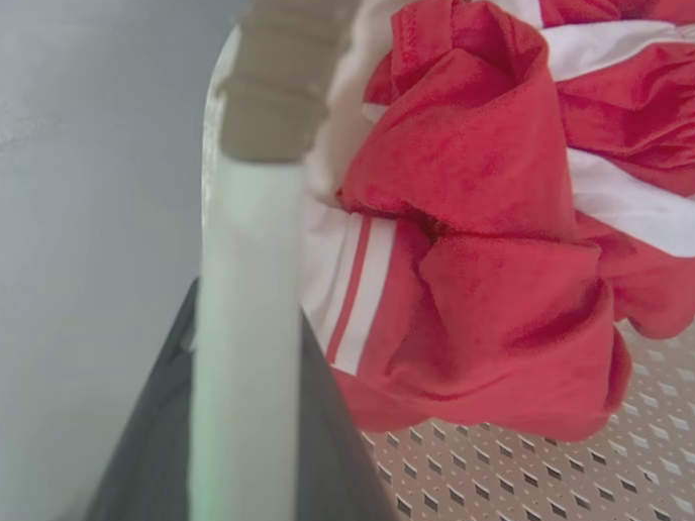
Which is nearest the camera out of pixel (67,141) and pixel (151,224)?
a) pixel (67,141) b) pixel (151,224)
a
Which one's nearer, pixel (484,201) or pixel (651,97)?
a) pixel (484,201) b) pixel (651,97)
a
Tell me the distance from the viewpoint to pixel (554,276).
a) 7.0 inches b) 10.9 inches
a
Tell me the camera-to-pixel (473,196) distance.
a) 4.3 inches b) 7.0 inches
b
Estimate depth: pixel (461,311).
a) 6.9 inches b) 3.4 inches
a
